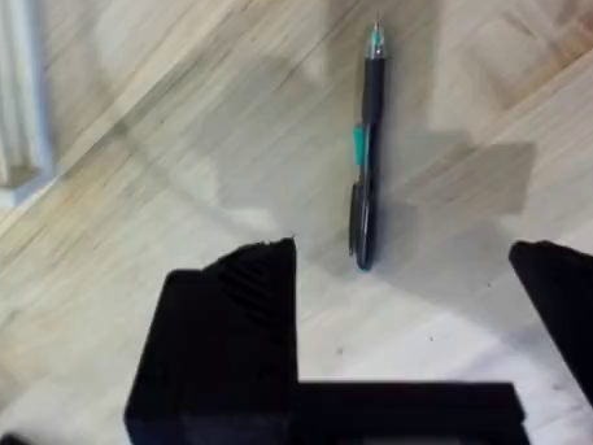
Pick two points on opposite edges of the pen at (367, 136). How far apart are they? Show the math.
Real span ≈ 14.0 cm
Edge pixels: (360, 267), (374, 25)
Span in pixels = √((374 - 360)² + (267 - 25)²) = 242 px
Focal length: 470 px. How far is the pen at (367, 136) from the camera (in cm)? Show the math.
Distance from the camera = focal length · real span / span in pixels = 470 · 14.0 / 242 = 27.2 cm
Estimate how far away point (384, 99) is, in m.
0.264
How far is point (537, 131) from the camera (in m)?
0.268
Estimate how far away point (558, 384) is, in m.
0.343
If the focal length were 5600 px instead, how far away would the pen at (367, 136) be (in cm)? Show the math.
Distance from the camera = focal length · real span / span in pixels = 5600 · 14.0 / 242 = 324.0 cm
